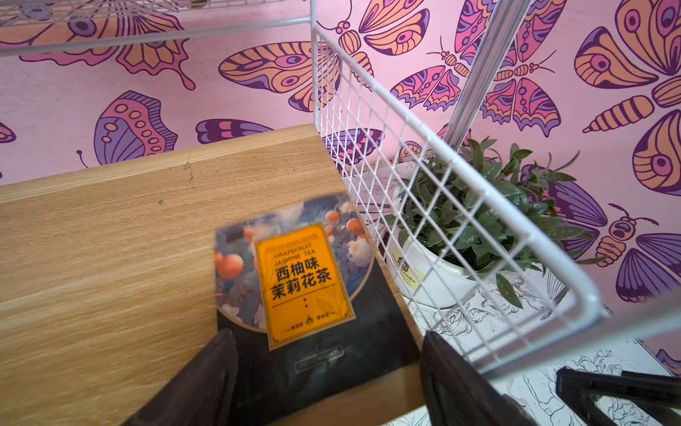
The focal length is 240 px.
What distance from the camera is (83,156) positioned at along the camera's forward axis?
0.381 meters

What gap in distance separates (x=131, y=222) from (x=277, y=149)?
10.5 cm

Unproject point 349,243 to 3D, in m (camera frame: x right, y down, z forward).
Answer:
(0.011, 0.018, 0.129)

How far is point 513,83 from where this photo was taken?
448mm

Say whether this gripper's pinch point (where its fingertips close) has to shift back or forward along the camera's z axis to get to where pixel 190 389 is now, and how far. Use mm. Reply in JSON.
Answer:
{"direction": "back", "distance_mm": 29}

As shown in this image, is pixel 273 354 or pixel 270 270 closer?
pixel 273 354

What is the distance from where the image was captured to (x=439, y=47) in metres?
0.460

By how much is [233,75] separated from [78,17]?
17.6 cm

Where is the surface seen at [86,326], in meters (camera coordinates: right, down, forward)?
(-0.113, 0.051, 0.111)

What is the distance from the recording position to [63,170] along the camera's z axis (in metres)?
0.385

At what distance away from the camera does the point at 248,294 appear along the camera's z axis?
11.4 centimetres

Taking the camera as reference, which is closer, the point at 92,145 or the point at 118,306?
the point at 118,306

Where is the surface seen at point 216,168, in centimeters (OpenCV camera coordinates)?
(-8.3, -2.8, 17.7)

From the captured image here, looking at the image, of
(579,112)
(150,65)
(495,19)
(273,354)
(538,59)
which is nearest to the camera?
(273,354)

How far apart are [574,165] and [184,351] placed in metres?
0.557

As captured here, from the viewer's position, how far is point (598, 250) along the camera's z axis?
38.3 cm

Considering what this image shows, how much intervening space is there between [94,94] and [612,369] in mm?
777

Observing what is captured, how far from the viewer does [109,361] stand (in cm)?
10.1

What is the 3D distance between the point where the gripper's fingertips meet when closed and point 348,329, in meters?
0.011

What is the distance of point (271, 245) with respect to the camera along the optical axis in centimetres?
13.1

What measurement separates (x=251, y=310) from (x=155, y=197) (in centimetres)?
10.7

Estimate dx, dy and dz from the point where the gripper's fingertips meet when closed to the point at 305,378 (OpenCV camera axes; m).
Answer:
(-0.009, 0.011, -0.003)

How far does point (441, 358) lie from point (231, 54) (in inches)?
16.70

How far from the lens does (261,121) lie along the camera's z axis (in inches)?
17.17

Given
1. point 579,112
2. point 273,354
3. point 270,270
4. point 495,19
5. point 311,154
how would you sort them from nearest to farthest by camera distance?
point 273,354 → point 270,270 → point 311,154 → point 579,112 → point 495,19

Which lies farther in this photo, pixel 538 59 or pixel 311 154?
pixel 538 59

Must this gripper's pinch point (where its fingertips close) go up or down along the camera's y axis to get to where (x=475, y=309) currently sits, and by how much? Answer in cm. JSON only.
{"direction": "down", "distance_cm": 9.0}
